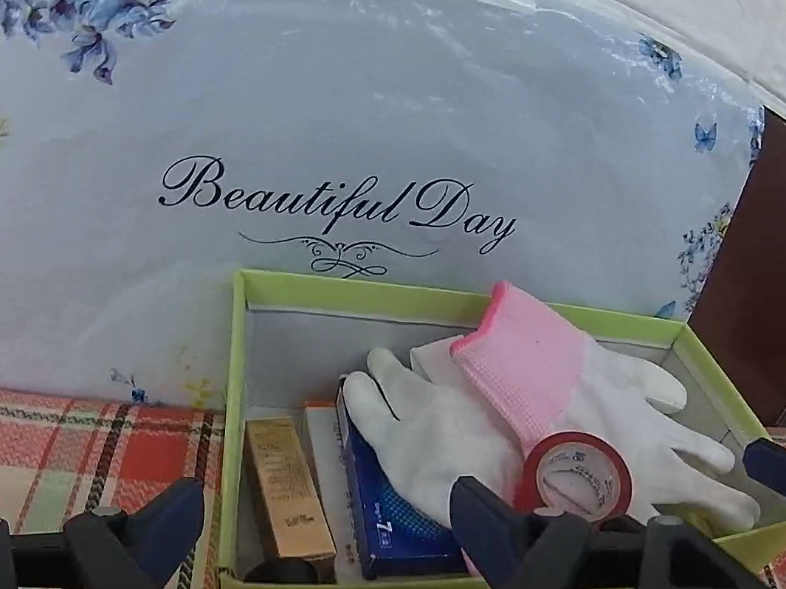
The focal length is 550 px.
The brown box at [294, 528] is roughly 2.7 cm across.
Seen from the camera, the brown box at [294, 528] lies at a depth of 21.7 cm.
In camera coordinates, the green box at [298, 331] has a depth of 28.0 cm.
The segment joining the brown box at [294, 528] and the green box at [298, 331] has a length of 10.4 cm.
